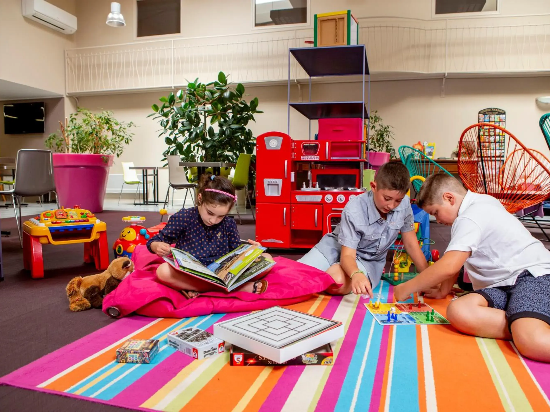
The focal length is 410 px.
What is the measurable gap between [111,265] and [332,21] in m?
2.68

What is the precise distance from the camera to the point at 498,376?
4.02 feet

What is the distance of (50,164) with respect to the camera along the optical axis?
13.3 ft

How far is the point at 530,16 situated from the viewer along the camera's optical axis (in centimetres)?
634

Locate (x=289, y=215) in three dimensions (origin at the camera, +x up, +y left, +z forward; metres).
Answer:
(-0.07, -0.11, 3.31)

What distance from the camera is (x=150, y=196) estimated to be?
8.52m

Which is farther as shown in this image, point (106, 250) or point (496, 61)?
point (496, 61)

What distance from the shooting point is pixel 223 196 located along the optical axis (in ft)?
6.15

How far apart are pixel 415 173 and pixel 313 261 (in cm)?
230

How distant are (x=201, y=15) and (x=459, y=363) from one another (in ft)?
26.0

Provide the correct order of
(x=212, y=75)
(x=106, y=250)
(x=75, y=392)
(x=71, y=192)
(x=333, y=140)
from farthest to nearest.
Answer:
(x=212, y=75), (x=71, y=192), (x=333, y=140), (x=106, y=250), (x=75, y=392)

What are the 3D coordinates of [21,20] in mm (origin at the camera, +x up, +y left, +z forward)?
(3319, 4525, 7447)

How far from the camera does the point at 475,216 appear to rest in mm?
1525

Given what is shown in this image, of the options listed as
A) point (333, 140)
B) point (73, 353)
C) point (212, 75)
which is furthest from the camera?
point (212, 75)

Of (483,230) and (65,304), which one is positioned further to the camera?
(65,304)

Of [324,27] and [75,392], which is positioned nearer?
[75,392]

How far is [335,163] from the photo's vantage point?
3743mm

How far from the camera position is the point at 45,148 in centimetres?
864

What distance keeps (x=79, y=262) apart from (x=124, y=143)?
590cm

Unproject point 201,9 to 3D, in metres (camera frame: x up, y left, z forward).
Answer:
(3.69, 1.38, 7.80)

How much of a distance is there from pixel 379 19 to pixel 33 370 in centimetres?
692

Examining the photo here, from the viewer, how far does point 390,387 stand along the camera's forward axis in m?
1.16

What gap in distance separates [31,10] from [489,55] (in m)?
7.80
